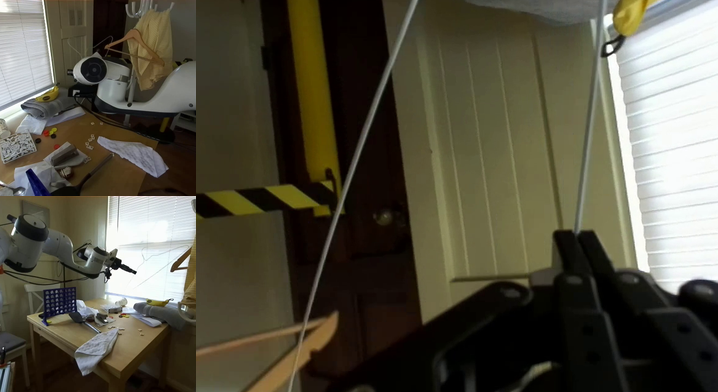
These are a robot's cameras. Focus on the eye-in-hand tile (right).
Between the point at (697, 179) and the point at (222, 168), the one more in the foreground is the point at (697, 179).
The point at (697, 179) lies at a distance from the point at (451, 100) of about 58cm.
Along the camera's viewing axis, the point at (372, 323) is 140cm out.
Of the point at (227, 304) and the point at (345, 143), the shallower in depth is the point at (345, 143).
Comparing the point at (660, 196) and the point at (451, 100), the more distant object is the point at (451, 100).
